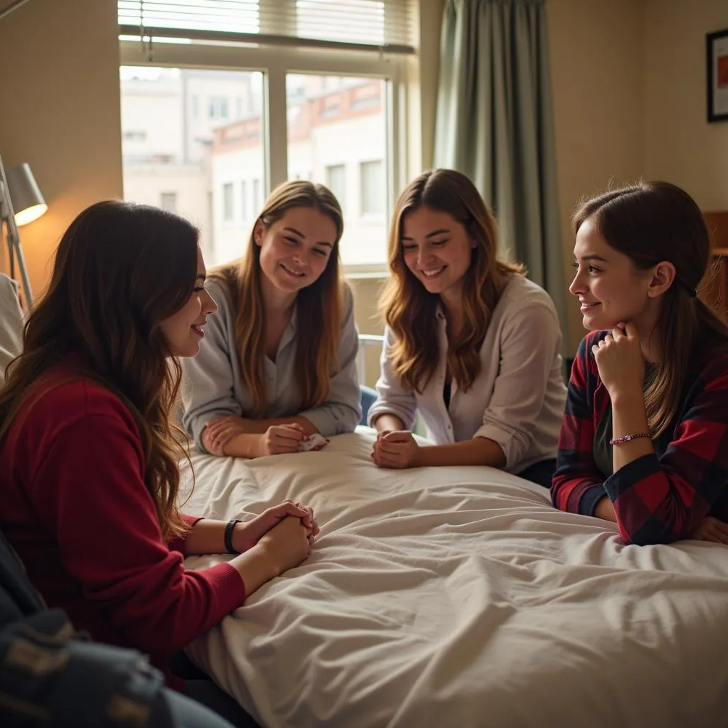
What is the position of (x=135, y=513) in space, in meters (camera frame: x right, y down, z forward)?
(-0.27, 0.17, 1.00)

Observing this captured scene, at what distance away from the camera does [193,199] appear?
3517 millimetres

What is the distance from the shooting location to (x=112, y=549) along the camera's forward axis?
978 millimetres

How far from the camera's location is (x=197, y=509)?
157 cm

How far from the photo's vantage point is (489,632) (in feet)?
3.30

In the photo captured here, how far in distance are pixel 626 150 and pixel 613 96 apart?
253 mm

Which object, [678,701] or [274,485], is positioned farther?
[274,485]

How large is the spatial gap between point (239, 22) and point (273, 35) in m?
0.14

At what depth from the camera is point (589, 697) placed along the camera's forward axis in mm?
929

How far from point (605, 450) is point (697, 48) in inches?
110

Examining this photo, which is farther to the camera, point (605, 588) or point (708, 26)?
point (708, 26)

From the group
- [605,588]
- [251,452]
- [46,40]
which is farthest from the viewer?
[46,40]

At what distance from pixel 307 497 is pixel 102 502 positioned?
64cm

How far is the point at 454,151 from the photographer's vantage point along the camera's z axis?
3.43 metres

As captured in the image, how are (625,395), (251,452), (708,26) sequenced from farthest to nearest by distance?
(708,26) > (251,452) > (625,395)

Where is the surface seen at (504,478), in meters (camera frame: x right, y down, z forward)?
(0.28, 0.23, 1.72)

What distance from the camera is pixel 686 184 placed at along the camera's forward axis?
3.81 m

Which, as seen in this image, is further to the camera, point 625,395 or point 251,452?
point 251,452

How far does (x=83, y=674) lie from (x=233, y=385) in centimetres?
153

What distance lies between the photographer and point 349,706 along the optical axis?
3.02ft

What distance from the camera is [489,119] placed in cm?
344

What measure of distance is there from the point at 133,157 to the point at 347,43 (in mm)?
966

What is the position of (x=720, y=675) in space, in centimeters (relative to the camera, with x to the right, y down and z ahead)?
(42, 37, 102)
